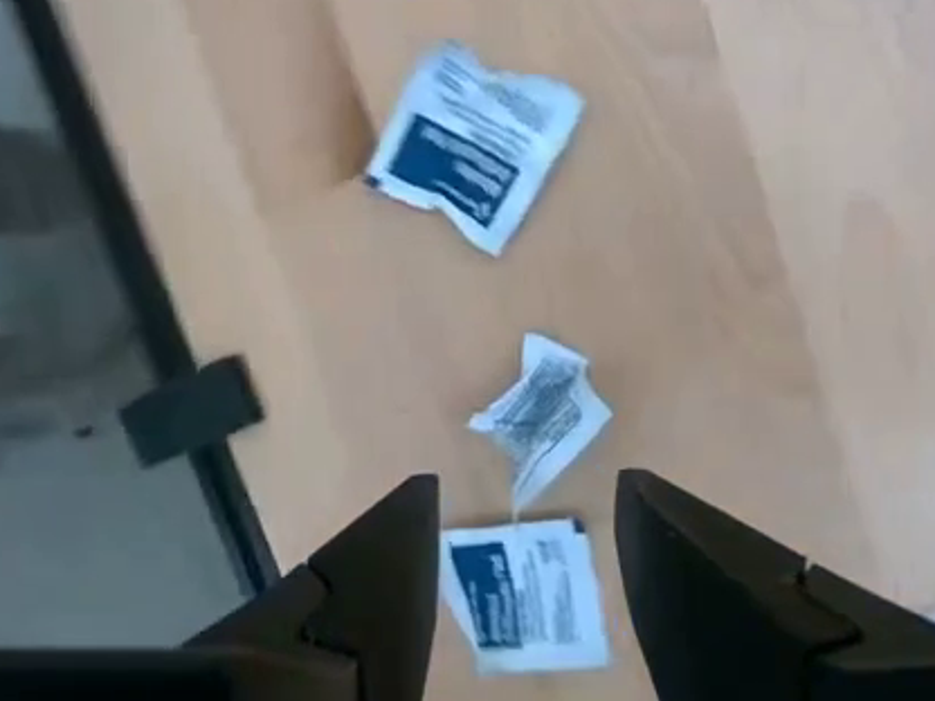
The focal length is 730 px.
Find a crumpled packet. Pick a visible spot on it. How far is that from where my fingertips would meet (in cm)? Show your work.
Where the fingertips would meet: at (524, 497), depth: about 10.9 cm
Crumpled packet: at (540, 410), depth: about 20.7 cm
Forward = object depth - fingertip depth = 20.7 - 10.9 = 9.8 cm
Right of the fingertips: about 1.4 cm
Down from the fingertips: about -0.8 cm
Distance = sqrt(forward^2 + right^2 + down^2) = sqrt(9.8^2 + 1.4^2 + (-0.8)^2) = 9.9 cm
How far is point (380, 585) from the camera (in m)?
0.069
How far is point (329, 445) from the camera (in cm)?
23.8
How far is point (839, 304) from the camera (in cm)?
17.9
